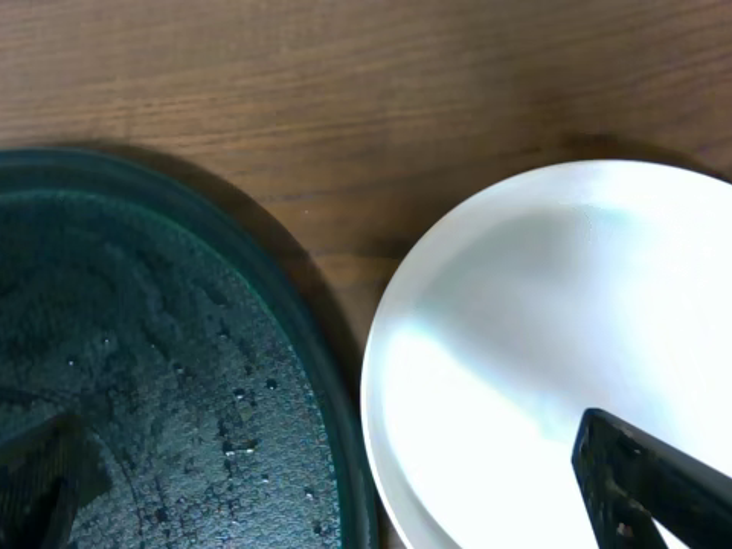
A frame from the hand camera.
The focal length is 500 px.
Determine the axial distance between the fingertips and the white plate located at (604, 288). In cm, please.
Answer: 11.7 cm
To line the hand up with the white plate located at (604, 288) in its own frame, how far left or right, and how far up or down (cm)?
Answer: right 12.0 cm, then down 2.2 cm
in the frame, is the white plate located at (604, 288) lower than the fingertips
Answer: no
